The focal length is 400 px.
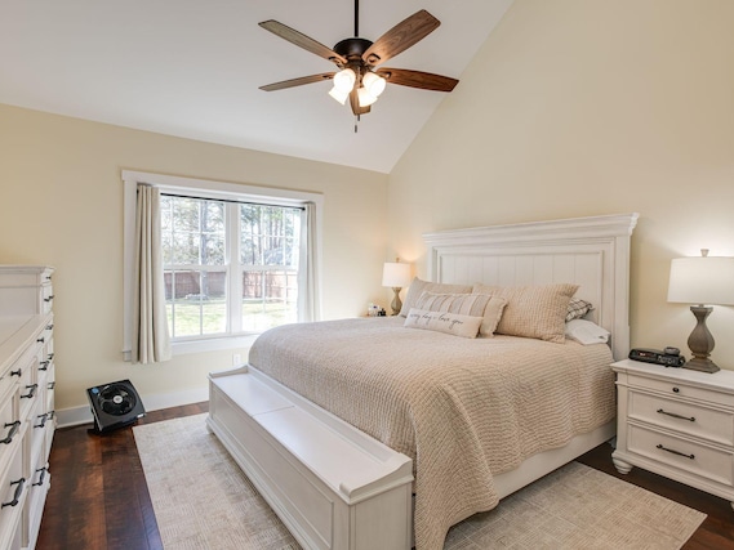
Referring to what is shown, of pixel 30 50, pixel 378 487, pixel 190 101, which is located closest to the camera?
pixel 378 487

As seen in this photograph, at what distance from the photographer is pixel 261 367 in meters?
2.88

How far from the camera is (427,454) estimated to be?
5.14ft

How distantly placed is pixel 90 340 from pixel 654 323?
4.18 m

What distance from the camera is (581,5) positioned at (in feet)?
9.83

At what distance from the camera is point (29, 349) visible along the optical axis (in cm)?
168

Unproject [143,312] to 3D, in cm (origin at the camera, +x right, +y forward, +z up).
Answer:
(-185, 332, -31)

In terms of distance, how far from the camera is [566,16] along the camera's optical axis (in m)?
3.09

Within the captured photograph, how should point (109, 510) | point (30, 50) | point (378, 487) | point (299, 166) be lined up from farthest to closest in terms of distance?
point (299, 166), point (30, 50), point (109, 510), point (378, 487)

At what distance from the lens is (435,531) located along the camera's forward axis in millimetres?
1550

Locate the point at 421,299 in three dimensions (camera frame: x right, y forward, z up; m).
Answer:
(0.45, 3.31, -0.20)

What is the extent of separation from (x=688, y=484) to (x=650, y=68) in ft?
8.39

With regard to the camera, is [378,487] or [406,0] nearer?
[378,487]

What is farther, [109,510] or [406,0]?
[406,0]

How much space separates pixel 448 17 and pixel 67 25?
2717mm

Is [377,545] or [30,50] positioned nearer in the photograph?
[377,545]

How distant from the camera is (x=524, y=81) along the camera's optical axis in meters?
3.40

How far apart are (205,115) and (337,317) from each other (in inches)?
94.5

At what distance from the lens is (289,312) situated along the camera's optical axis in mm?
4406

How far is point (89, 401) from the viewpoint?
3086 mm

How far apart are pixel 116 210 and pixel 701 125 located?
4206mm

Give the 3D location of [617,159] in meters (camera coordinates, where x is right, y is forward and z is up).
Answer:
(1.78, 2.81, 0.82)

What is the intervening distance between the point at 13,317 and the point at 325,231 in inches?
109
